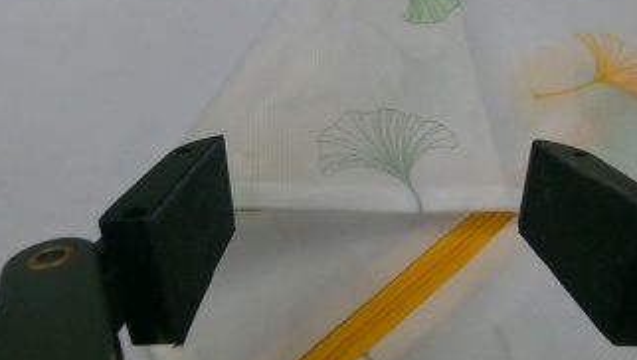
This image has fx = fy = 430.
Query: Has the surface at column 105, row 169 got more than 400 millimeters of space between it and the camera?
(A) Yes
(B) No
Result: B
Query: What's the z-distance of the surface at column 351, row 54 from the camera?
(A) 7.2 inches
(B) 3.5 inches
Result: A
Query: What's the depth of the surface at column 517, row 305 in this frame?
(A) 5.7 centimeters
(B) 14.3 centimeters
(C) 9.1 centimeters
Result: B
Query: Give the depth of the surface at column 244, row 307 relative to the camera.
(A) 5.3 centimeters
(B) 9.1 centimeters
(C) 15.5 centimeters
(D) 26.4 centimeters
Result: C
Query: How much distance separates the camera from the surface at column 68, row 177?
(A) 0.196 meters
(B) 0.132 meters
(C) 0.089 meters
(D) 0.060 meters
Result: A
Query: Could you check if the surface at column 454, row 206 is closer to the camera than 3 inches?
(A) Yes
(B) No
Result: B
